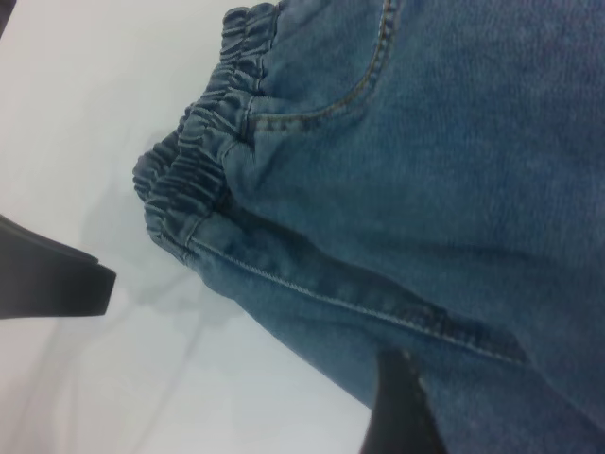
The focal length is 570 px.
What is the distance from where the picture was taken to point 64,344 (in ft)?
1.466

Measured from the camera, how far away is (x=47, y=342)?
463mm

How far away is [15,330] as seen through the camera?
49.9cm
